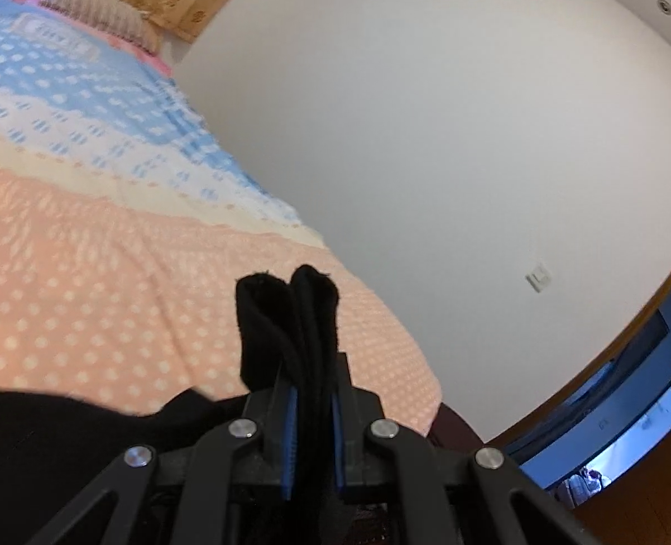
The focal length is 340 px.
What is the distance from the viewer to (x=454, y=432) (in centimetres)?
65.0

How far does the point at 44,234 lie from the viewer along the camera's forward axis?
225mm

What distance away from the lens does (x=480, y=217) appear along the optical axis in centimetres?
126.2

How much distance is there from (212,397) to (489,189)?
4.228ft

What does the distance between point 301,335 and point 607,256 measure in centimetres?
149.2

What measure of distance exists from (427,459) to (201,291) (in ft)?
1.083

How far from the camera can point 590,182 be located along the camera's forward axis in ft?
3.524

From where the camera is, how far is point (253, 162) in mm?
1680

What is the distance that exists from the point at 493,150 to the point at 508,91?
0.286 meters

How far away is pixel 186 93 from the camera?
1690mm

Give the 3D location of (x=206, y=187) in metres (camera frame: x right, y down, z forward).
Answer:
(-0.229, -0.153, 0.567)

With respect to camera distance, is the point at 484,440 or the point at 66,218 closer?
the point at 66,218

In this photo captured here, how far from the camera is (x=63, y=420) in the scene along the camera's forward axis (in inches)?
5.41

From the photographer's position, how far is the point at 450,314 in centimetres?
133.8

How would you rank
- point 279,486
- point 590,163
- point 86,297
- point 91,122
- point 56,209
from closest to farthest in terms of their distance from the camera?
1. point 279,486
2. point 86,297
3. point 56,209
4. point 91,122
5. point 590,163

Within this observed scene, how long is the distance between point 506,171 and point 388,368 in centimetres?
108.6

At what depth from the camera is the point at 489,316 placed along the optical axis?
127.6 centimetres

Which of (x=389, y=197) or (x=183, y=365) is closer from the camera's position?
(x=183, y=365)

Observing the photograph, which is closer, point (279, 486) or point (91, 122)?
point (279, 486)

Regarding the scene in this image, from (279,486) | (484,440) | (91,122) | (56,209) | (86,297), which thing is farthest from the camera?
(484,440)

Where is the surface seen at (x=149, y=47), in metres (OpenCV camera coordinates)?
(-0.801, -1.003, 1.102)

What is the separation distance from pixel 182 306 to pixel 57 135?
32.0 centimetres

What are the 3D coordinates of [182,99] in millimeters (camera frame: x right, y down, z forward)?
(-486, -564, 921)
